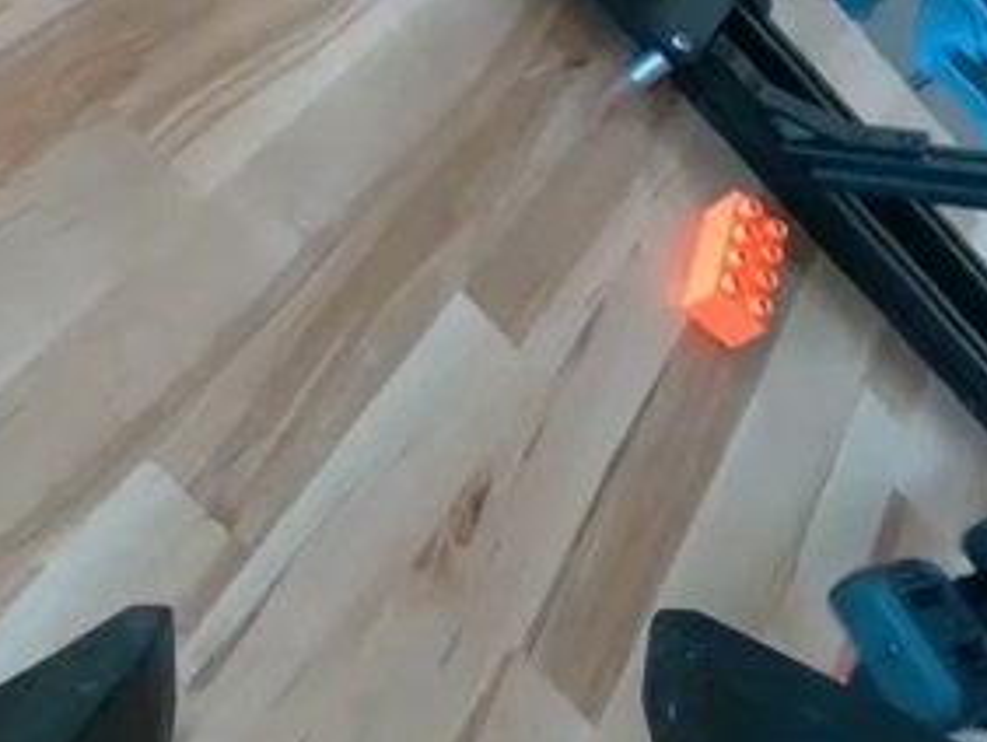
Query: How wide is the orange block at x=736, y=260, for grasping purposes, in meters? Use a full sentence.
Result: The orange block at x=736, y=260 measures 0.038 m across.
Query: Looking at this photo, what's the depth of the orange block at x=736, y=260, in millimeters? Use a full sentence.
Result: From the lens, the orange block at x=736, y=260 is about 483 mm away.
